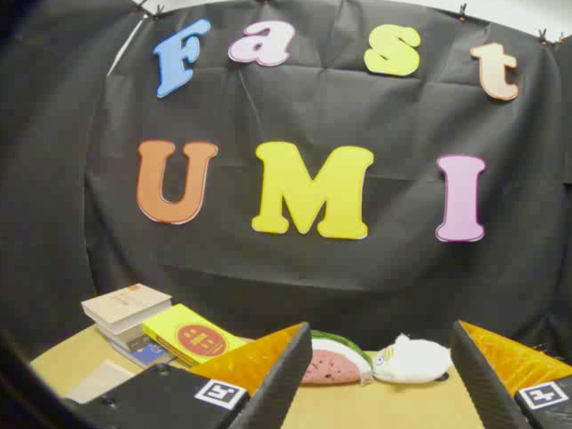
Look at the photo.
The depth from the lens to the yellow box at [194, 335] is 66 centimeters.
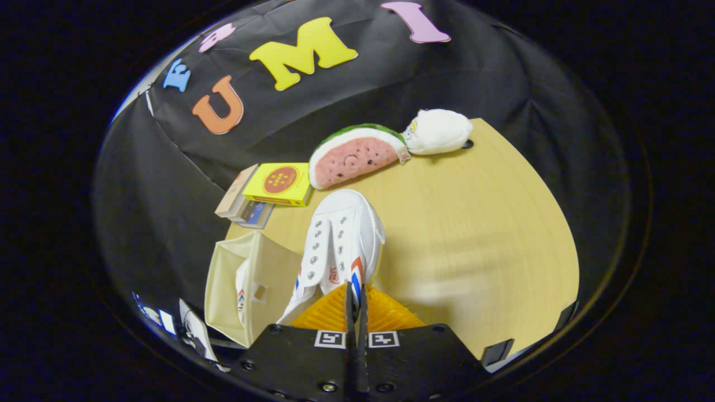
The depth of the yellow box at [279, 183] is 47 centimeters.
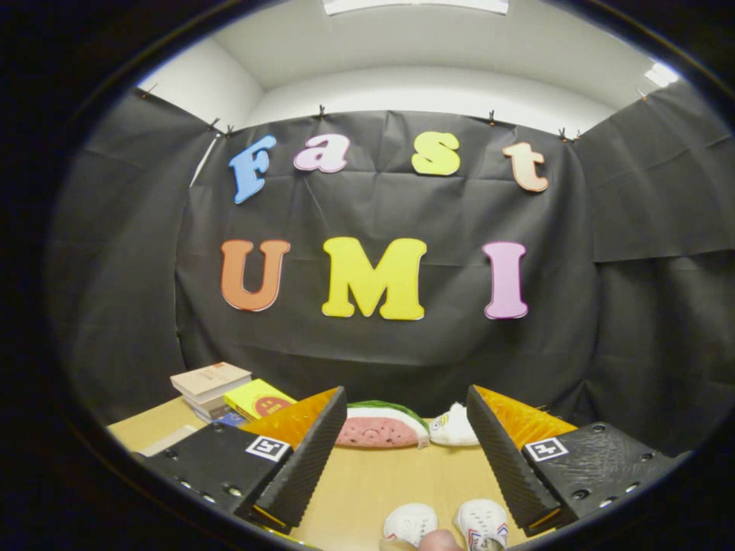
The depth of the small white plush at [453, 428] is 46 centimeters.
